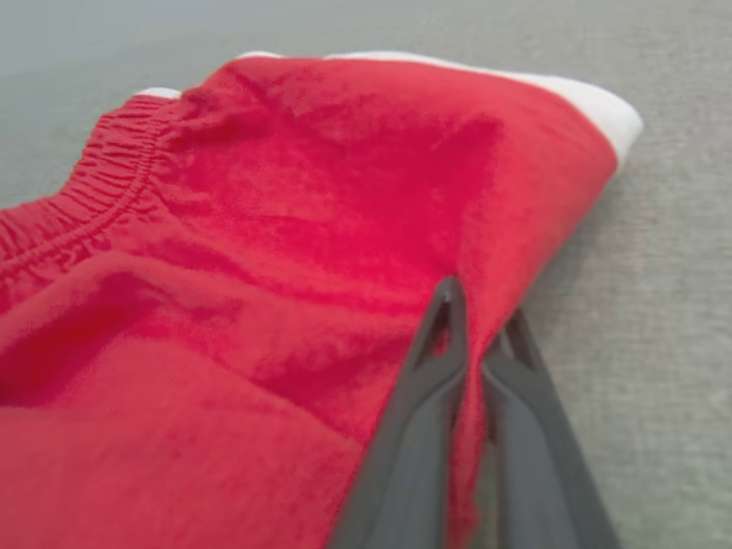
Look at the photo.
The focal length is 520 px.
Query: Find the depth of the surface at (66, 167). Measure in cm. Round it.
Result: approximately 26cm
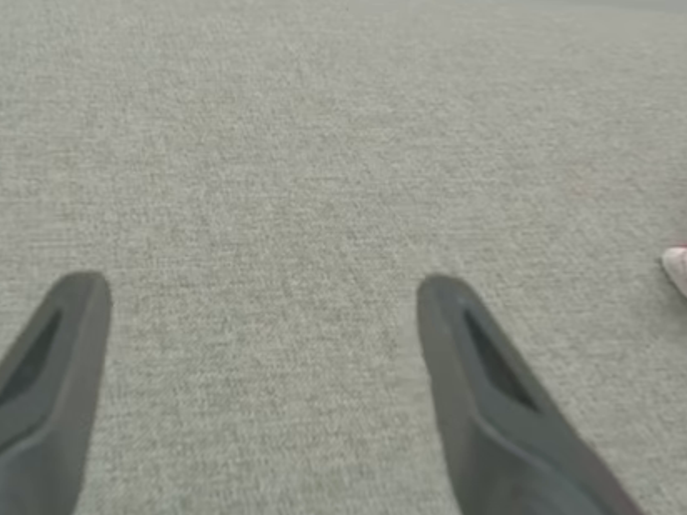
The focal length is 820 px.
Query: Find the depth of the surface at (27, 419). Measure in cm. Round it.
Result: approximately 8cm
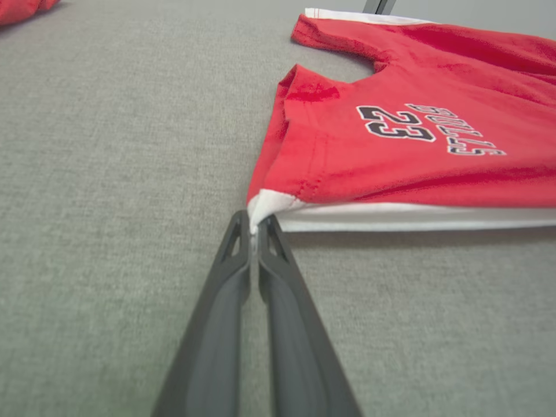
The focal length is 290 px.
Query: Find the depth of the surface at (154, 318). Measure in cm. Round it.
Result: approximately 10cm
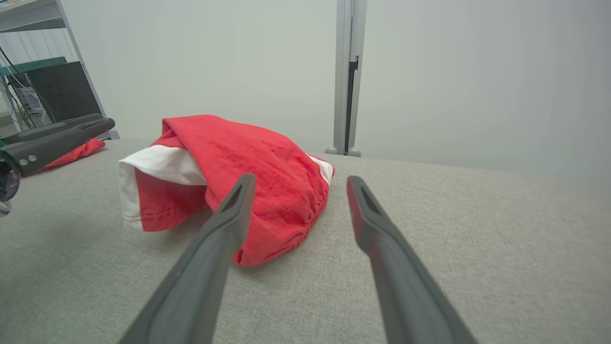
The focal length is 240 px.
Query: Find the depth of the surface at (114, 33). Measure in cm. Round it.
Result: approximately 74cm
